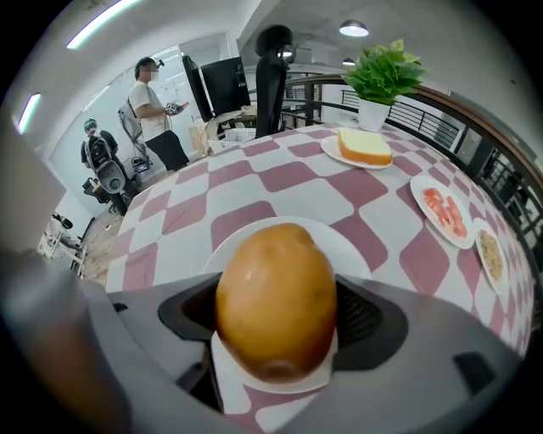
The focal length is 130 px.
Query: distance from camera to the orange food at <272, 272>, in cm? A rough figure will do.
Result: 6 centimetres
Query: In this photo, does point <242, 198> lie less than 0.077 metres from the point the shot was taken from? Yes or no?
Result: no
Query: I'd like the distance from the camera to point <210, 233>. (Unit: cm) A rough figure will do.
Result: 15 centimetres
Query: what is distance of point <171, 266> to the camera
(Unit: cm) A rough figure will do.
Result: 13 centimetres
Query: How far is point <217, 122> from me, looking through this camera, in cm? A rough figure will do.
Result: 85 centimetres
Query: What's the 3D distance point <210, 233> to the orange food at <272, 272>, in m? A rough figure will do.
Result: 0.12 metres
